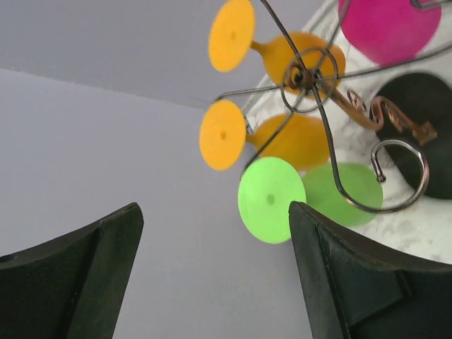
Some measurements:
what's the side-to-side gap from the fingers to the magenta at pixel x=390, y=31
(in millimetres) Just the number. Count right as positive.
168
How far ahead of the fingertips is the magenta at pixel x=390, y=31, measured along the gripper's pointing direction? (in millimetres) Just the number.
197
